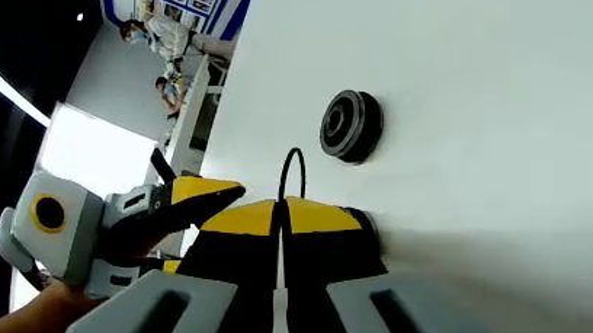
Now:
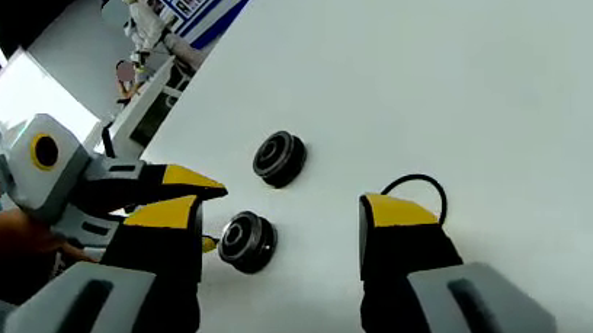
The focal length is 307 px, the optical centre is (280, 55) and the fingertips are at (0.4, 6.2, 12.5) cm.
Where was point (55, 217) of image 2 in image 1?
[85, 278]
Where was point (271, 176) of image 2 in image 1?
[348, 152]
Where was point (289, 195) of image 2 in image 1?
[377, 169]
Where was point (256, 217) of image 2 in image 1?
[343, 208]
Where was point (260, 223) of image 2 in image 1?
[352, 214]
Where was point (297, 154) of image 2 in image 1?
[372, 115]
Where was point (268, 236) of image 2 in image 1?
[367, 232]
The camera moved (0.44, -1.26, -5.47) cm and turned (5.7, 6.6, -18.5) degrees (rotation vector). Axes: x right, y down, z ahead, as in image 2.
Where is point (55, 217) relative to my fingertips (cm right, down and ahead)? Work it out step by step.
Match in image 1: (85, 278)
Lens distortion: too large to triangulate
Depth ≈ 15.4 cm
Right of the camera ≈ -16.2 cm
Down from the camera ≈ 11.7 cm
Offset = (right, down, depth) - fingertips = (-16.2, 11.7, 15.4) - (0.4, 6.2, 12.5) = (-16.6, 5.5, 2.9) cm
Between the fingers? no
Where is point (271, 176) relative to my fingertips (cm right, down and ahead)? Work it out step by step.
Match in image 1: (348, 152)
Lens distortion: too large to triangulate
Depth ≈ 21.4 cm
Right of the camera ≈ -0.7 cm
Down from the camera ≈ 9.0 cm
Offset = (right, down, depth) - fingertips = (-0.7, 9.0, 21.4) - (0.4, 6.2, 12.5) = (-1.1, 2.8, 8.9) cm
Between the fingers? no
